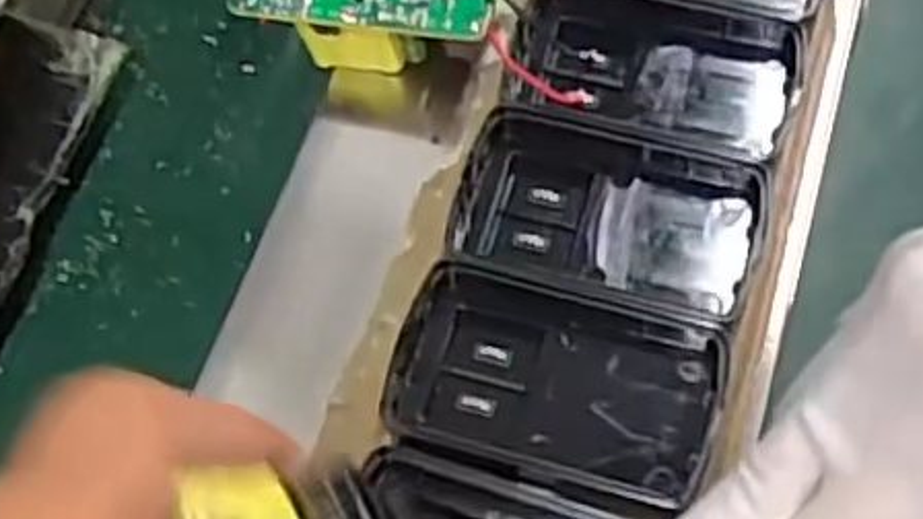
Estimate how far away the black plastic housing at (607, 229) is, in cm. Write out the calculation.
Edge pixels: (461, 176), (752, 252)
Physical size ~ 7.1 cm
Size in pixels = sqrt((752 - 461)**2 + (252 - 176)**2) = 301 px
Focal length ~ 1190 px
Depth = focal length * physical size / size in pixels = 1190 * 7.1 / 301 = 28.1 cm
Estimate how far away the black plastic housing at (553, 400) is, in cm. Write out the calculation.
Edge pixels: (396, 342), (713, 425)
Physical size ~ 7.2 cm
Size in pixels = sqrt((713 - 396)**2 + (425 - 342)**2) = 328 px
Depth = focal length * physical size / size in pixels = 1190 * 7.2 / 328 = 26.1 cm
